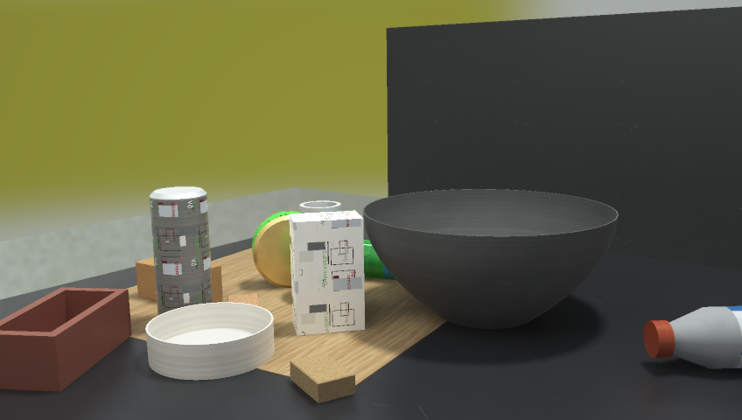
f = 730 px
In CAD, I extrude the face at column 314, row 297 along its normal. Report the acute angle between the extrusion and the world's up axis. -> ~90 degrees
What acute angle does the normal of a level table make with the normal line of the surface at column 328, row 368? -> ~0 degrees
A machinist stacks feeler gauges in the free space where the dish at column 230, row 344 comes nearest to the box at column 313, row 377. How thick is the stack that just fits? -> ~3.9 cm
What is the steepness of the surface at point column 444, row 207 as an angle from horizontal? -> ~73 degrees
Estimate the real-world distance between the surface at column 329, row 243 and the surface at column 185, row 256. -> ~13.6 cm
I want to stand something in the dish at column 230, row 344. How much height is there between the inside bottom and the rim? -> ~2.5 cm
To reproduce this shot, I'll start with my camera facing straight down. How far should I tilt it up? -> ~79 degrees
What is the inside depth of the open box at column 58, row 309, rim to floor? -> ~3.7 cm
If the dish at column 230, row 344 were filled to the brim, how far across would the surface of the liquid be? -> ~10.6 cm
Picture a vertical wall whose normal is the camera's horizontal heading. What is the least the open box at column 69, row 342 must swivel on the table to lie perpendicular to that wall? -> ~7 degrees
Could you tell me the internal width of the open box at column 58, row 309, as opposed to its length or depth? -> ~5.0 cm
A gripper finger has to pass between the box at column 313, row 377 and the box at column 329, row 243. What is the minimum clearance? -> ~8.7 cm
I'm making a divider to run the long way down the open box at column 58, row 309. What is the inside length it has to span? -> ~10.8 cm
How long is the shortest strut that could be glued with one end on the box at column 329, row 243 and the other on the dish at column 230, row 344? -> ~2.8 cm
